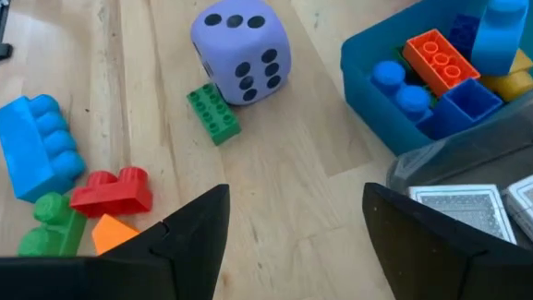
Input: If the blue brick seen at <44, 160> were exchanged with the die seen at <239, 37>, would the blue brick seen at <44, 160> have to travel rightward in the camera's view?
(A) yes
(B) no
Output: (A)
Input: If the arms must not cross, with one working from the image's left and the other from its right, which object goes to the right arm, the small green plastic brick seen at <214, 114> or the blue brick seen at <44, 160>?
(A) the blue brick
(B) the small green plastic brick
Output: (B)
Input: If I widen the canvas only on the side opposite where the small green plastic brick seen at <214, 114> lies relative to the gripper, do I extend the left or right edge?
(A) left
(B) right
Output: (B)
